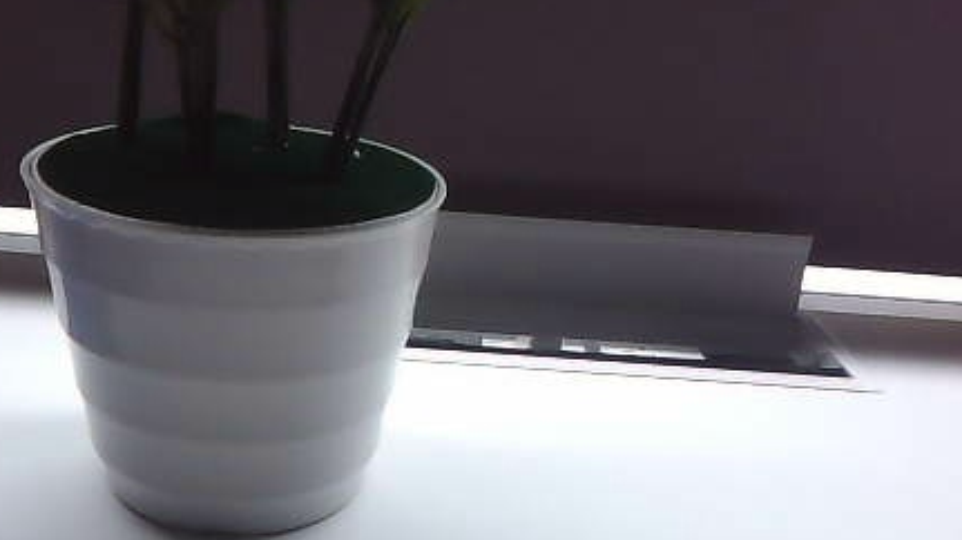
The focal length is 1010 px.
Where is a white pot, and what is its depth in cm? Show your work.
Pixel: (233, 353)
Edges: (62, 327), (396, 356)
Span in pixels = sqrt((396 - 62)**2 + (356 - 327)**2) = 335 px
Physical span ~ 12.4 cm
Distance from the camera = focal length * physical span / span in pixels = 1010 * 12.4 / 335 = 37.4 cm
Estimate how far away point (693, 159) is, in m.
0.661
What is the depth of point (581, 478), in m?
0.460
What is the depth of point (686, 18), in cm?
62.3
